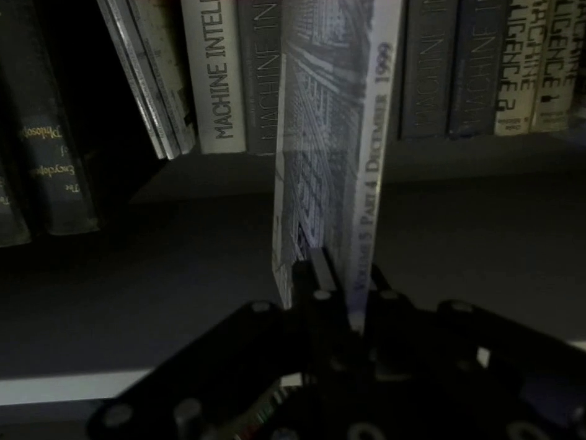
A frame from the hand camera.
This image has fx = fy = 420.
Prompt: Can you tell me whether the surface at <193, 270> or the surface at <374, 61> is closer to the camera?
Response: The surface at <374, 61>.

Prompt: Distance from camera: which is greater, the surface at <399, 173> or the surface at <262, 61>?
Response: The surface at <399, 173>.

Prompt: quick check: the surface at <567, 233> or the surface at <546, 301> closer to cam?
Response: The surface at <546, 301>.

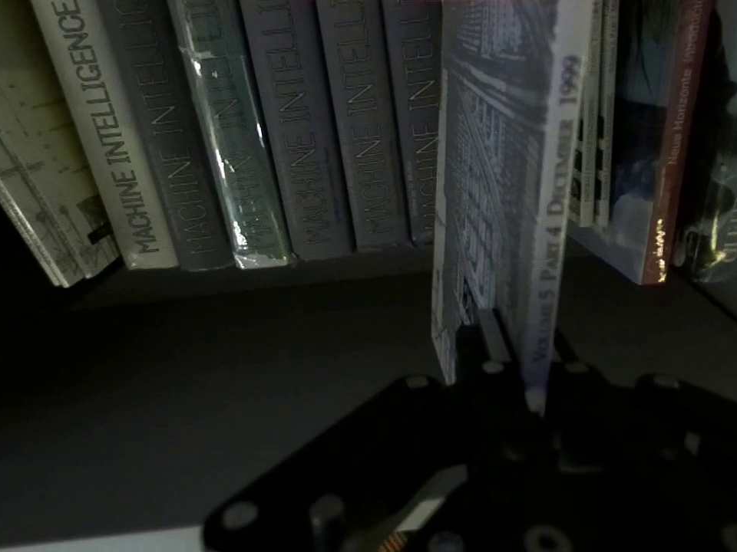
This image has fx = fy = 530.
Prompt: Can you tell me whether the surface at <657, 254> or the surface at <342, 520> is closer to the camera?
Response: The surface at <342, 520>.

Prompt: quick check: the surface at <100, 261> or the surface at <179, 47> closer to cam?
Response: The surface at <179, 47>.

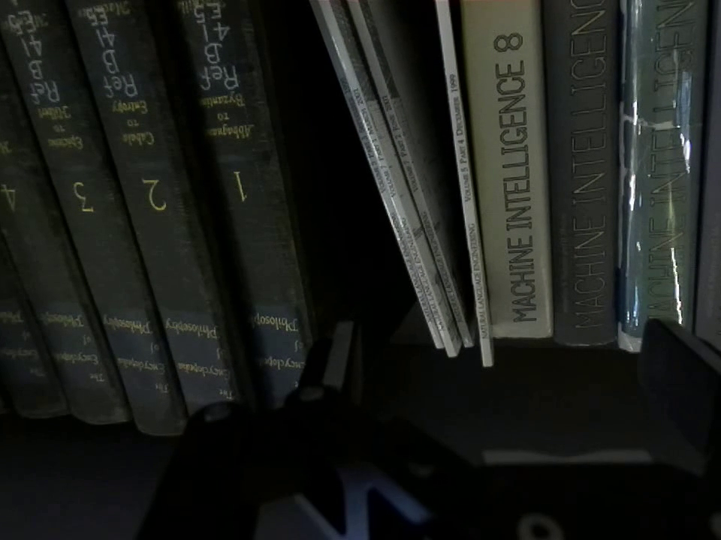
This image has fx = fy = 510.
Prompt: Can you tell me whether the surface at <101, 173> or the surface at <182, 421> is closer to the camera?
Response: The surface at <101, 173>.

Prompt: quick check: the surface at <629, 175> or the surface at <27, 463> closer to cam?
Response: The surface at <629, 175>.

